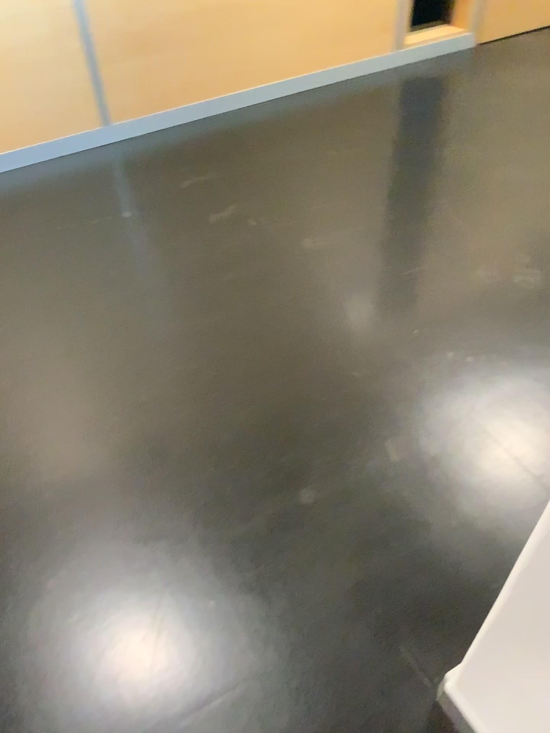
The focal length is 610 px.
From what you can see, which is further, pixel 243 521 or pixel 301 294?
pixel 301 294

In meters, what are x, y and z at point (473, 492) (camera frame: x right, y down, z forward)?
(0.48, 0.32, 1.46)

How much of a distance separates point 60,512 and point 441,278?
1390 mm

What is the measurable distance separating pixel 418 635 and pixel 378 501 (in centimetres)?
32

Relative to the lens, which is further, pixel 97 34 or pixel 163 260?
pixel 97 34

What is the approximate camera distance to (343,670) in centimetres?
119

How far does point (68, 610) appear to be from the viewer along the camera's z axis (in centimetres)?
129

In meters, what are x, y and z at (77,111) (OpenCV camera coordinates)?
(-0.86, -1.09, 2.67)

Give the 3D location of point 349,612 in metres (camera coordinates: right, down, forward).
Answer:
(0.16, 0.53, 1.27)

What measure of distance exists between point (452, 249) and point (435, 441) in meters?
0.88

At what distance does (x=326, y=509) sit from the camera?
1447mm

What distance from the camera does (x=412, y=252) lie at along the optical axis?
216 centimetres

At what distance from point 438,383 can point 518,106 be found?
1.99 metres

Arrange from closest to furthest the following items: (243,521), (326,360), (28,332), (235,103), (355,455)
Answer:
1. (243,521)
2. (355,455)
3. (326,360)
4. (28,332)
5. (235,103)

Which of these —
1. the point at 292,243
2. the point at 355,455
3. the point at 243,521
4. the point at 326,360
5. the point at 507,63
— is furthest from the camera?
the point at 507,63

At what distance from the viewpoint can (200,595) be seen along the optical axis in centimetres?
131

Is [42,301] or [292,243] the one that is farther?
[292,243]

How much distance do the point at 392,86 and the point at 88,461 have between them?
2637mm

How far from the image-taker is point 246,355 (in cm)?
182

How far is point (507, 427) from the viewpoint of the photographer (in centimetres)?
160

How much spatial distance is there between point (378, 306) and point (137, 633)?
1188mm

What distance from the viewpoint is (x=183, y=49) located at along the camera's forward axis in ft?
9.04

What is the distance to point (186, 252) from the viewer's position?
2209mm
